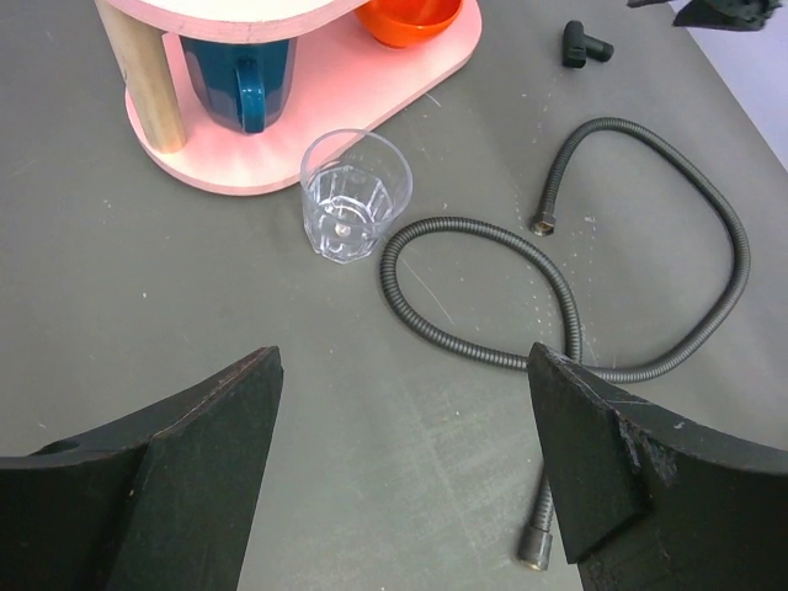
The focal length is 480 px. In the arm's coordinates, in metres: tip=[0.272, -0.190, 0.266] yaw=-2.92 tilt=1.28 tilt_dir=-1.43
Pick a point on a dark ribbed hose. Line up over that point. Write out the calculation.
Dark ribbed hose: pixel (534, 544)
Where the gripper would land: (327, 441)
Gap right in the picture ≈ 0.164 m
Gap up in the picture ≈ -0.075 m
Picture right, in the arm's axes = (cos(yaw), sin(yaw)) = (cos(-2.92), sin(-2.92)) = (-0.976, -0.220)
Picture up, in the arm's axes = (-sin(yaw), cos(yaw)) = (0.220, -0.976)
Move = gap right × picture right + gap up × picture up = 0.164 × (-0.976, -0.220) + (-0.075) × (0.220, -0.976) = (-0.177, 0.037) m
New position = tip + move = (0.272, -0.190) + (-0.177, 0.037) = (0.095, -0.153) m
Length of the move = √((-0.177)² + 0.037²) = 0.181 m
Already lined up (within 0.02 m)? 0.181 ≥ 0.02, so no
